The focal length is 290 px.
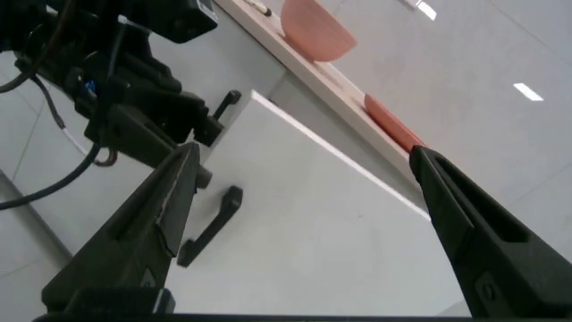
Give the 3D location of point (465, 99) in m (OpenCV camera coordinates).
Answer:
(0.512, -0.170, 0.833)

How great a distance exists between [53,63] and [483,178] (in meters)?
0.983

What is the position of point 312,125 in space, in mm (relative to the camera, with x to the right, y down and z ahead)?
(37, -48, 415)

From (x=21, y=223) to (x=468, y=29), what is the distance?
1295 mm

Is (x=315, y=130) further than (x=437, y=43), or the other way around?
(x=437, y=43)

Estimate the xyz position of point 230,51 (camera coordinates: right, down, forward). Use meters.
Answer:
(-0.084, -0.162, 0.440)

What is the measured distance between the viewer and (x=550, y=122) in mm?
767

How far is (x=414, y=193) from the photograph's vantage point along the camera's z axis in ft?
1.258

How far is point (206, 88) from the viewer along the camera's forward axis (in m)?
0.466

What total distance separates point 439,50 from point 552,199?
50.9cm

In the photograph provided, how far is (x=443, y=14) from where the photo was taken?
823 millimetres

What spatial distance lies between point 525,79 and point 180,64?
2.831ft

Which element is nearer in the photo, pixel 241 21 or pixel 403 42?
pixel 241 21

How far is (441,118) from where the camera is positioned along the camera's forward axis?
2.831 feet

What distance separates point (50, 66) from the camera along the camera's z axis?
21.6 cm

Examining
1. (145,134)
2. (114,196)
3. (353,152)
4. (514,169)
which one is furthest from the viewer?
(514,169)

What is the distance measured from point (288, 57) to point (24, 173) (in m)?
0.696

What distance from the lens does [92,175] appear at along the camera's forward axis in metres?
0.593

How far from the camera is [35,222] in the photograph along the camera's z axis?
76.4cm

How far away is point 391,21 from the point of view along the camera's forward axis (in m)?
0.875

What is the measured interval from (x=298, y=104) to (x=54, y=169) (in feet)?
1.901

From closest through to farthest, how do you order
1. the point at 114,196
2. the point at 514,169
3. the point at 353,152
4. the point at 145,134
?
the point at 145,134
the point at 353,152
the point at 114,196
the point at 514,169
